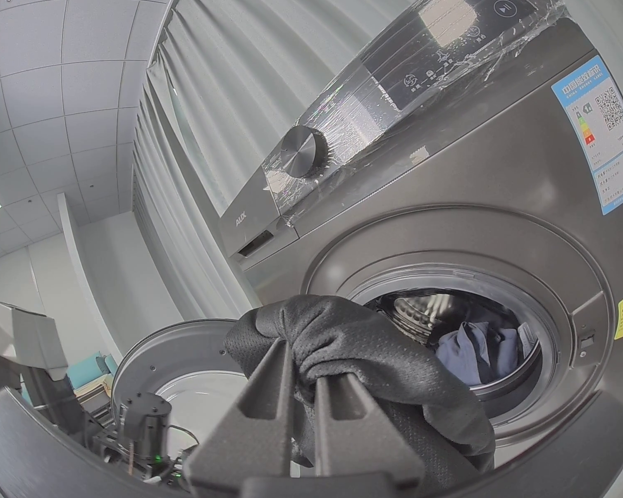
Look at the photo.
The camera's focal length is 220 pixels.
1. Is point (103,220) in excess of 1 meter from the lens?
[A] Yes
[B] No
A
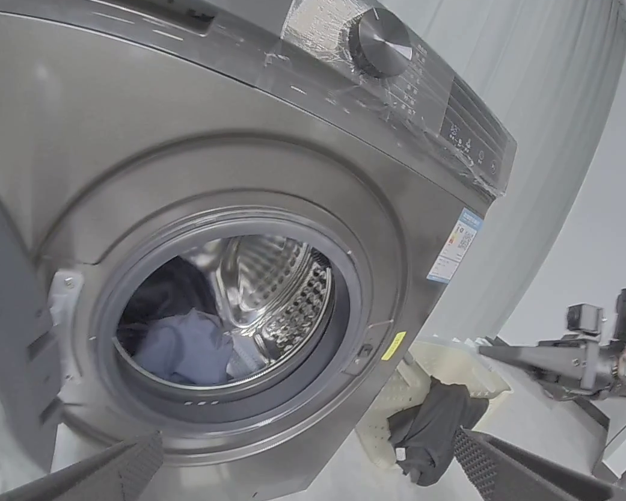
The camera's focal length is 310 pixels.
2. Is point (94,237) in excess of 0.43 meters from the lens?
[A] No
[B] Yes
A
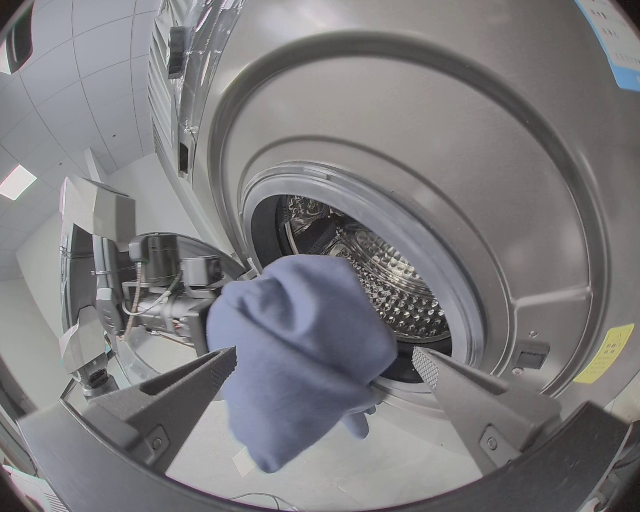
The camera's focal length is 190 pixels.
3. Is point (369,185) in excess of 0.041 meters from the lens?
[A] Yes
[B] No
A
